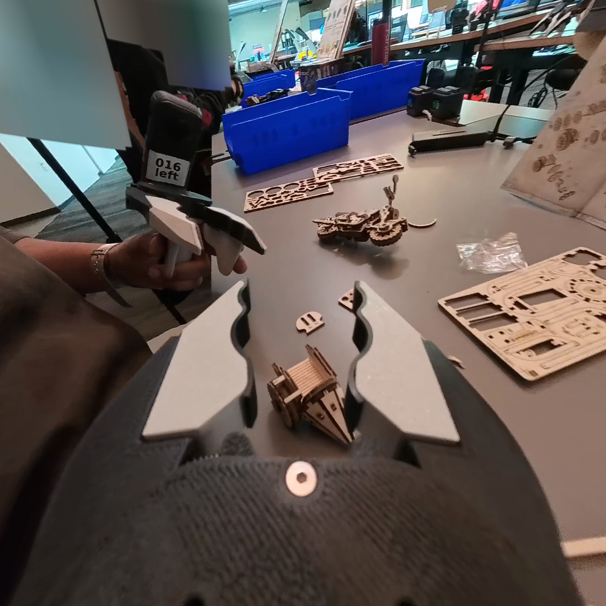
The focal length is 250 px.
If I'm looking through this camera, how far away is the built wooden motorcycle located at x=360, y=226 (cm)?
That's 30.5 cm.
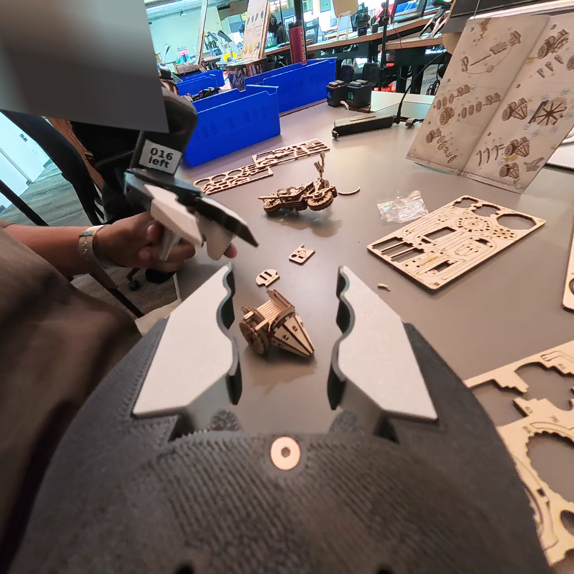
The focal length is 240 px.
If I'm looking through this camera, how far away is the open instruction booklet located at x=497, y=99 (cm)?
That's 30.8 cm.
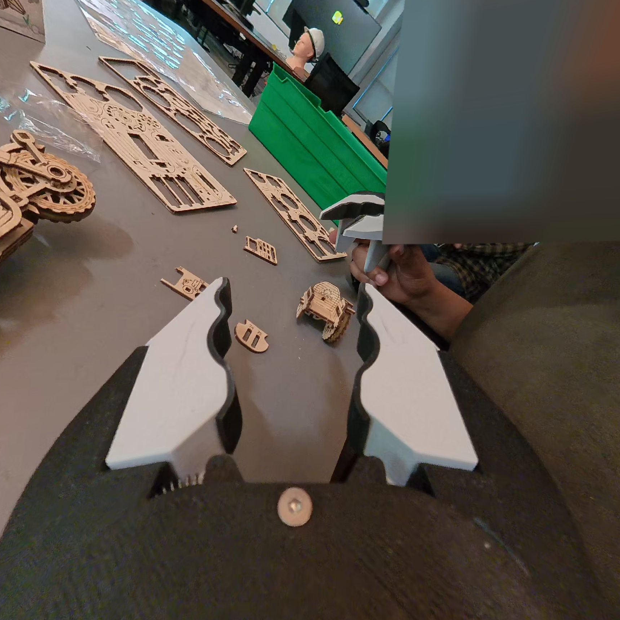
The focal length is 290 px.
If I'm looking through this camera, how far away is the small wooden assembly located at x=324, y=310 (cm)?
That's 25.9 cm.
